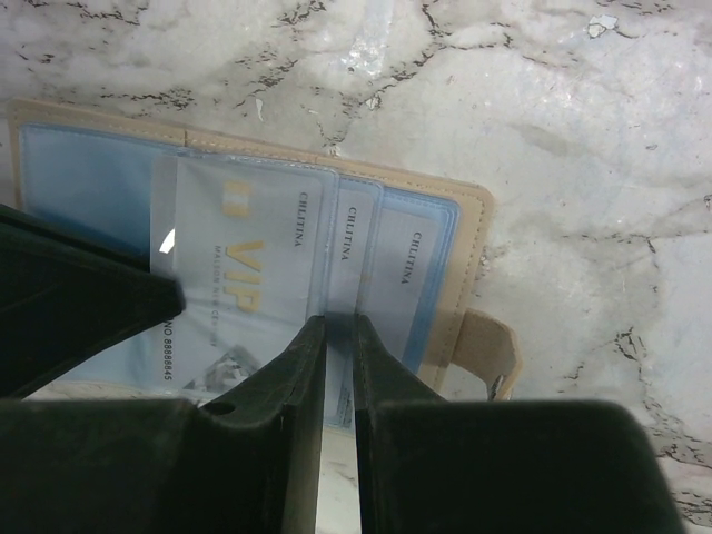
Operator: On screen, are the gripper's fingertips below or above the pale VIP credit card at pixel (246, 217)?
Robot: Below.
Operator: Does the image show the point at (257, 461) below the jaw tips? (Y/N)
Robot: Y.
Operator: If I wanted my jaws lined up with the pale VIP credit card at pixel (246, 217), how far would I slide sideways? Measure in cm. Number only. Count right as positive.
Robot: -3.0
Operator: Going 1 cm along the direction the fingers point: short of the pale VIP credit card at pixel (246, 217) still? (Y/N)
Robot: Y.
